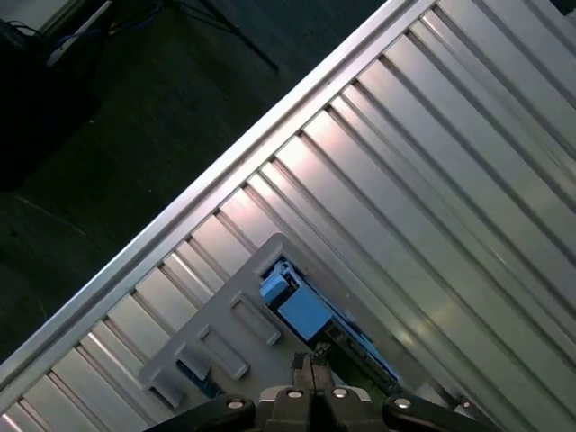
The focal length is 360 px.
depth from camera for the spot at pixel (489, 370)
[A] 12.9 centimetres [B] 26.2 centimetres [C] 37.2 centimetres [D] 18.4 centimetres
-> [C] 37.2 centimetres
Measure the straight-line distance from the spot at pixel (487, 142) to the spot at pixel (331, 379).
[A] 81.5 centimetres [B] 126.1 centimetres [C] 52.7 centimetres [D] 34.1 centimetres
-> [D] 34.1 centimetres
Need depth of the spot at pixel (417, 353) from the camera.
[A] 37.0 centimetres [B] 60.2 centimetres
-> [A] 37.0 centimetres
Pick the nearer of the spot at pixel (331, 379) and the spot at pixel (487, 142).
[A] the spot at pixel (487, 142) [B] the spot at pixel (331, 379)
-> [B] the spot at pixel (331, 379)
